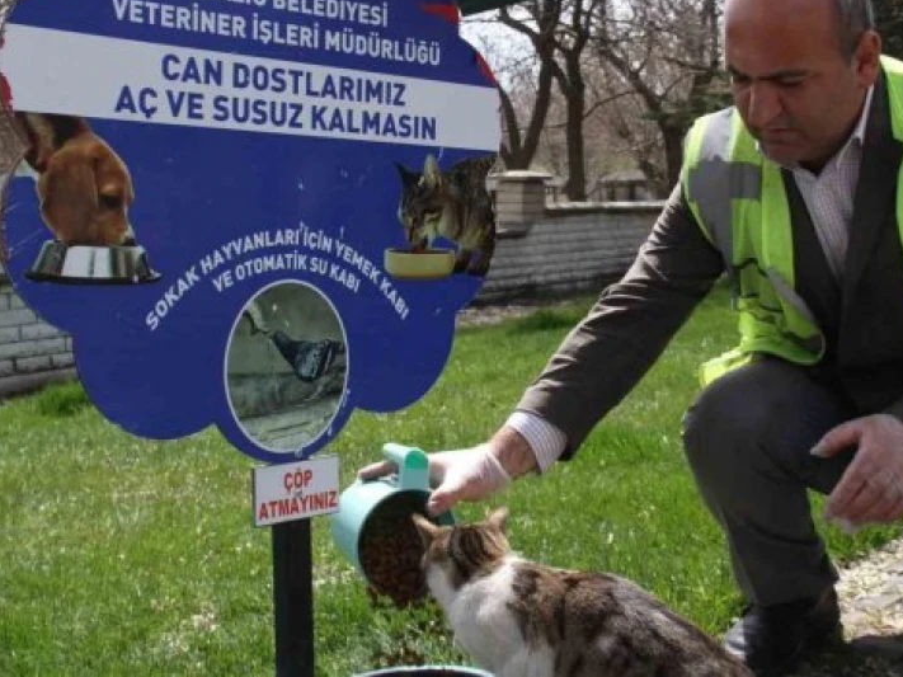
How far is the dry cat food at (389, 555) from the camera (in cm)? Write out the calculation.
Edge pixels: (398, 492), (401, 605)
Physical size ≈ 24.3 cm
Size in the image = √((401 - 398)² + (605 - 492)²) = 113 px
Focal length ≈ 1220 px
Distance from the camera = focal length × physical size / size in the image = 1220 × 24.3 / 113 = 262.4 cm
